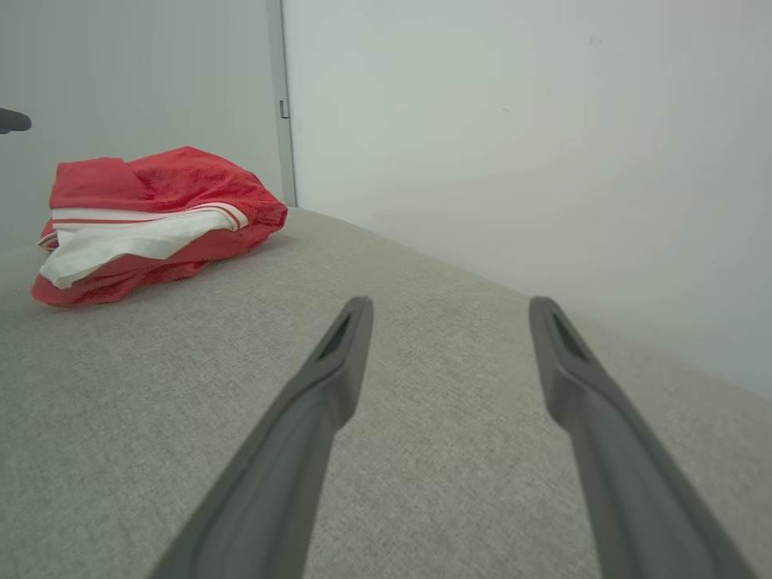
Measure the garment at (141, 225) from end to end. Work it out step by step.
Actual size ~ 22.0 cm
Edges: (41, 238), (284, 207)
Size in pixels = sqrt((284 - 41)**2 + (238 - 207)**2) = 245 px
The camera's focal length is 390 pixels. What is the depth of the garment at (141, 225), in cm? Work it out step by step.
Distance from the camera = focal length * actual size / size in pixels = 390 * 22.0 / 245 = 35.0 cm
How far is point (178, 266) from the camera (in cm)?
32.3
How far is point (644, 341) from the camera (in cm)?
51.2
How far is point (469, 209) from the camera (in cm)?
63.5
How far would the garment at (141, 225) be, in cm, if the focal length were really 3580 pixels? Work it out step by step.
Distance from the camera = focal length * actual size / size in pixels = 3580 * 22.0 / 245 = 321.5 cm
